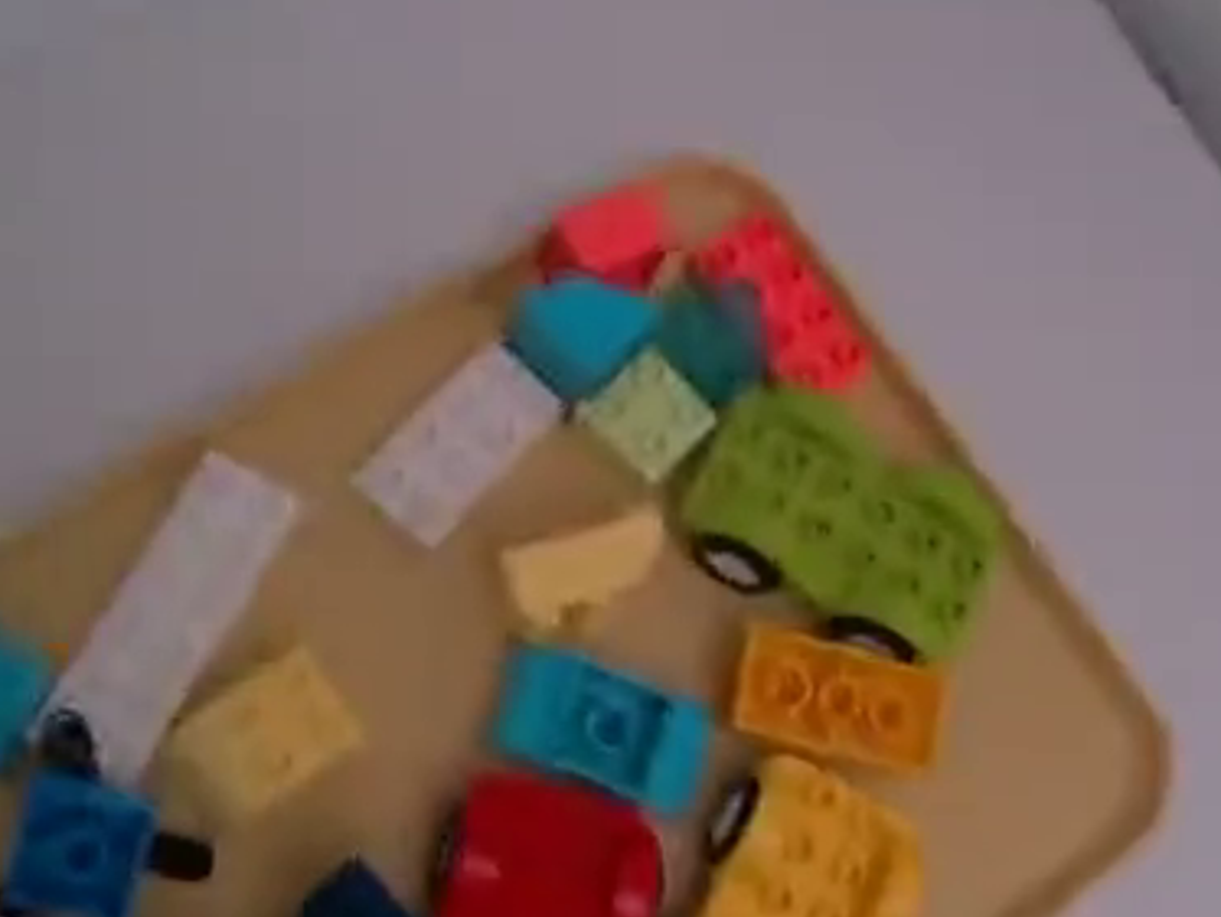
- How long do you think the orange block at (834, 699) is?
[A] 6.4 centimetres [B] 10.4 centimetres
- [A]
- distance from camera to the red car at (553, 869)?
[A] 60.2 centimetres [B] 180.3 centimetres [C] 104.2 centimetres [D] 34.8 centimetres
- [D]
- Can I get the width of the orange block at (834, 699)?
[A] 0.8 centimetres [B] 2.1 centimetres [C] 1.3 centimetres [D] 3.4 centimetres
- [D]
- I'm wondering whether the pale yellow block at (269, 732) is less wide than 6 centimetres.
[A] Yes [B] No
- [A]
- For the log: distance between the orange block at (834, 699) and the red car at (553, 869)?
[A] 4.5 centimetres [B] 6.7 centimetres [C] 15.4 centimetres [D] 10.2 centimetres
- [D]
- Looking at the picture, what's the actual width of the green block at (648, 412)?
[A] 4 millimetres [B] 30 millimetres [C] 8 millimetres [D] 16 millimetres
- [B]
